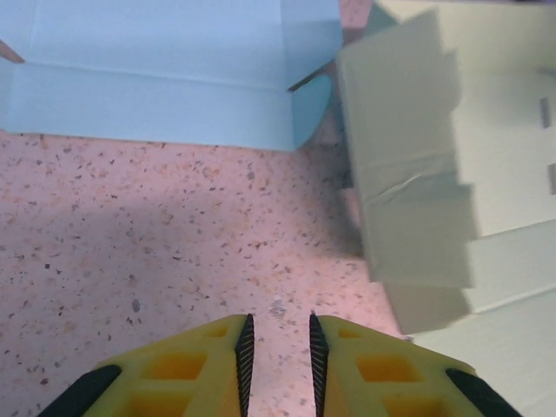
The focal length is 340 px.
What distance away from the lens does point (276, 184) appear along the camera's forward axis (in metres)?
0.186

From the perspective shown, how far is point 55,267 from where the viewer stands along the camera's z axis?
146 millimetres

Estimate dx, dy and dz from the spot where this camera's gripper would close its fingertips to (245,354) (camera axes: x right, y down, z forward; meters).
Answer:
(-0.009, -0.001, -0.017)

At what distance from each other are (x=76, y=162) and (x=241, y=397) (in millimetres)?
146

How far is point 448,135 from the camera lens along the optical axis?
11.3cm

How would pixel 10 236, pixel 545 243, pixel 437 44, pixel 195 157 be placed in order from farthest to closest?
1. pixel 545 243
2. pixel 195 157
3. pixel 10 236
4. pixel 437 44

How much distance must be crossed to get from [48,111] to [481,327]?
0.254m

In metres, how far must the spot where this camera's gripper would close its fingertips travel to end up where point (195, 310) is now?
0.072

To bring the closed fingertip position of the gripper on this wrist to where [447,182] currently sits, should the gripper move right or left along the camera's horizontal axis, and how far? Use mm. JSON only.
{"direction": "right", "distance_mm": 57}

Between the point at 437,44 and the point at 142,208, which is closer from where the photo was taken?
the point at 437,44

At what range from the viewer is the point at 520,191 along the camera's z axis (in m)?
0.225

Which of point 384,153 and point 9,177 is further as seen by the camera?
point 9,177

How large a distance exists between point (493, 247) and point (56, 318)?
0.769 feet

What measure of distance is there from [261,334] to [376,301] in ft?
0.204

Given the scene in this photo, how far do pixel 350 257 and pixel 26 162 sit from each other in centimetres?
16.7

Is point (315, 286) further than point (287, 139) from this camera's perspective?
No

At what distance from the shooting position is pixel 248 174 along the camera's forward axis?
18.5cm

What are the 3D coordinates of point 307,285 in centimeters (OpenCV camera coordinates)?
(1.5, 3.9, 16.9)

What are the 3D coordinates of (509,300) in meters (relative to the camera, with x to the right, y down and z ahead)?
(0.133, 0.053, 0.193)

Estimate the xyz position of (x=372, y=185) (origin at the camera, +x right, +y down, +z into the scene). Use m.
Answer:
(0.038, -0.009, 0.137)

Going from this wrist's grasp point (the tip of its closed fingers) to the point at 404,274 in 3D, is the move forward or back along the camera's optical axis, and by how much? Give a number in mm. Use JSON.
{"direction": "forward", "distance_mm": 38}

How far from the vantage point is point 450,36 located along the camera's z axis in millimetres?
179

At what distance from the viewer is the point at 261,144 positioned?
19.2 cm

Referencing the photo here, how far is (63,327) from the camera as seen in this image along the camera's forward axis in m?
0.138

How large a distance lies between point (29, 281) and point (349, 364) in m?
0.142

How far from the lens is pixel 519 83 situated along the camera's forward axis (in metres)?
0.231

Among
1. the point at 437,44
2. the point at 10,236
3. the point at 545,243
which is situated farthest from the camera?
the point at 545,243
